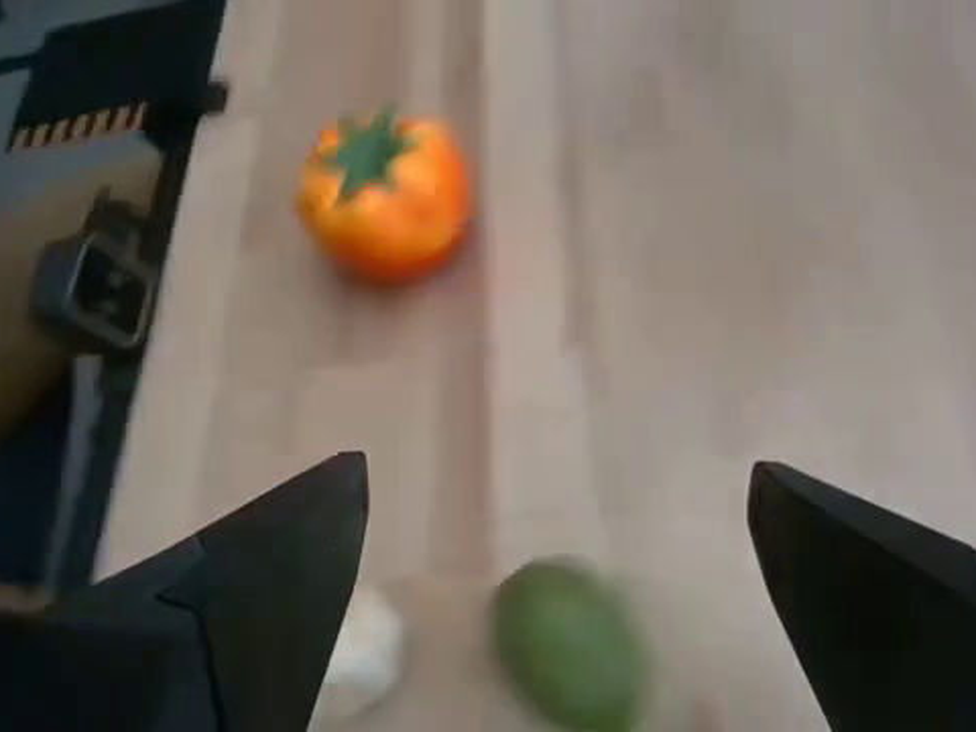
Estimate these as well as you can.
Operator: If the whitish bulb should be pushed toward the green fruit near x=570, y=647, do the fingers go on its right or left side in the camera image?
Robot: left
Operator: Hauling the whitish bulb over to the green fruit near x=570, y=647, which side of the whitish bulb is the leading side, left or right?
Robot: right
